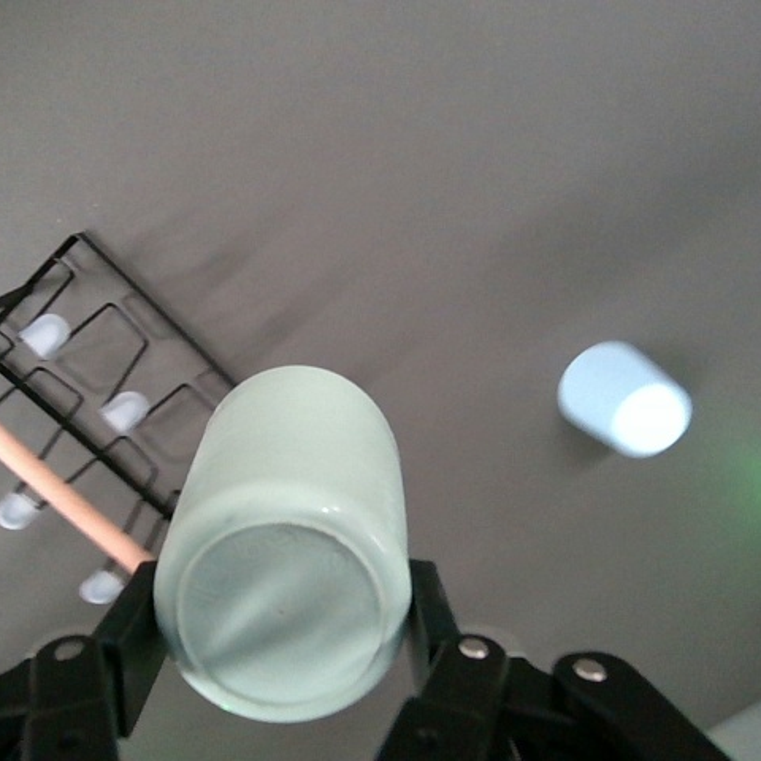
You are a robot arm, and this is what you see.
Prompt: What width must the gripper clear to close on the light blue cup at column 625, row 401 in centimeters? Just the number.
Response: 10.4

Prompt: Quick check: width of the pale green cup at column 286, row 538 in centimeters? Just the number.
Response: 5.2

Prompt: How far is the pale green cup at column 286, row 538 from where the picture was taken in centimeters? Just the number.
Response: 12.5

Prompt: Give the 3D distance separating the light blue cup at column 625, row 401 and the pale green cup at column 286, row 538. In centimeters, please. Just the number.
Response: 40.4

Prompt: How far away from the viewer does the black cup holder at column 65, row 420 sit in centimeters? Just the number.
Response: 51.5

